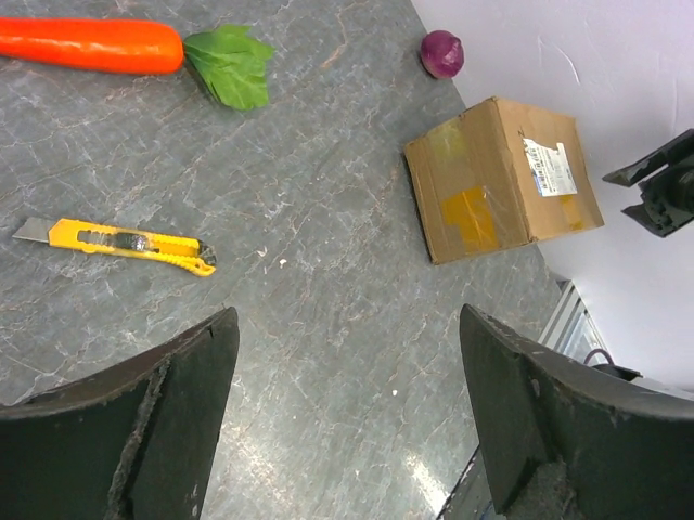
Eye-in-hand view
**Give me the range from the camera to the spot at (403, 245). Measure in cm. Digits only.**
57.0

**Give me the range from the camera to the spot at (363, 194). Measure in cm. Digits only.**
54.4

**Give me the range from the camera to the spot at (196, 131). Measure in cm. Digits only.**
41.9

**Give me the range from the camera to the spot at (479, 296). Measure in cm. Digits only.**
64.9

